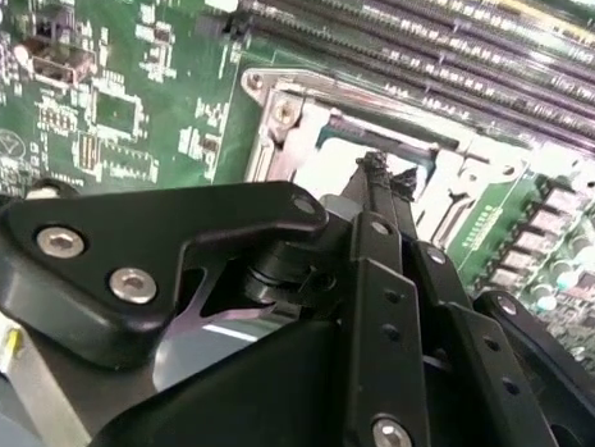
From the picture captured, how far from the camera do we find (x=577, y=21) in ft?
0.47

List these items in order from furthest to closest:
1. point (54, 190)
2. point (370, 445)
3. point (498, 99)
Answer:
point (54, 190), point (498, 99), point (370, 445)

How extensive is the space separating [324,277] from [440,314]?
0.03 m

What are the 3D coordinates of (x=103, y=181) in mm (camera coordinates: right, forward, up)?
(-77, 207, 17)

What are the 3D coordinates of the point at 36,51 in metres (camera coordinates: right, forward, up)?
(-0.081, 0.164, 0.054)

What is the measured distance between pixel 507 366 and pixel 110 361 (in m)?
0.06

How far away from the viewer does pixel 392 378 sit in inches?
2.77

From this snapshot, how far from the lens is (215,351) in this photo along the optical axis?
0.23 metres

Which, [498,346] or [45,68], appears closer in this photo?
[498,346]

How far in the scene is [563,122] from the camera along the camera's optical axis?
0.537ft

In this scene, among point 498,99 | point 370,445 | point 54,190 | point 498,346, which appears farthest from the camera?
point 54,190

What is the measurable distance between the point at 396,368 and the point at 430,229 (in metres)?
0.13

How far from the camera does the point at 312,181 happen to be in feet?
0.60

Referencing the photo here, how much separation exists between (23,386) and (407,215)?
3.82 inches

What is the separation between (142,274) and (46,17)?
12.6cm

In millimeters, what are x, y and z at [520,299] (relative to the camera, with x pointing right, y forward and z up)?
(97, 214, -33)

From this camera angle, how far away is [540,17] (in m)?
0.14

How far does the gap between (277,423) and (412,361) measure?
0.075 feet

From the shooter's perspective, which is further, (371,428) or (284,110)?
(284,110)

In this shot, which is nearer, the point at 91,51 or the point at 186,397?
the point at 186,397

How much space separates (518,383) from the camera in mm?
81

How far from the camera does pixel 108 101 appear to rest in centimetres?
18.5

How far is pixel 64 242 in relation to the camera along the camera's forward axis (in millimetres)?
75
